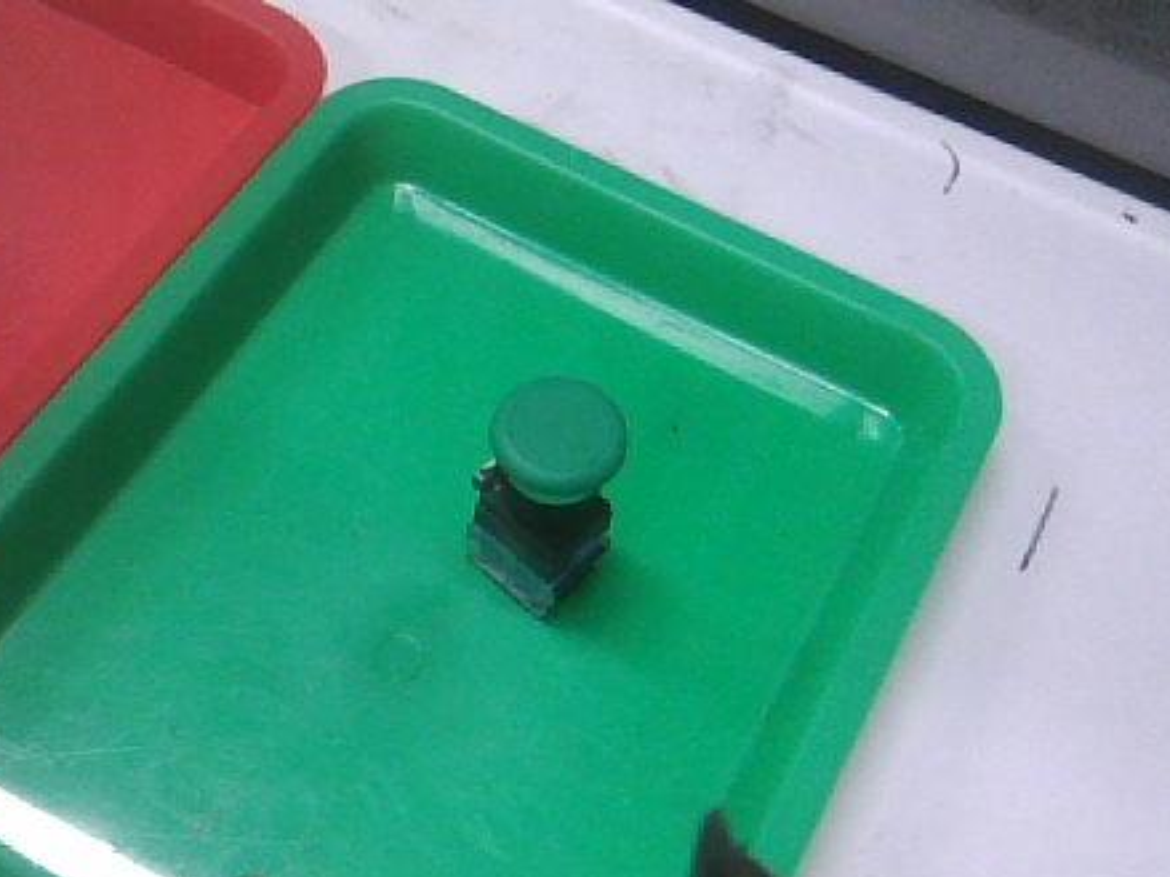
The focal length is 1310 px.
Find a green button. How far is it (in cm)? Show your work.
Location: (561, 433)
Edges: (513, 393), (603, 483)
Size in the image = sqrt((603 - 513)**2 + (483 - 393)**2) = 127 px
True size ~ 3.6 cm
Distance from the camera = focal length * true size / size in the image = 1310 * 3.6 / 127 = 37.1 cm
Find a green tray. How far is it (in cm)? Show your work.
Location: (198, 651)
Edges: (16, 445), (805, 839)
Size in the image = sqrt((805 - 16)**2 + (839 - 445)**2) = 882 px
True size ~ 25.6 cm
Distance from the camera = focal length * true size / size in the image = 1310 * 25.6 / 882 = 38.0 cm
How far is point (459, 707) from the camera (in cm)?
39.7
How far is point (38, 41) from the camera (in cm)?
50.6
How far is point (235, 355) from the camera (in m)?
0.448
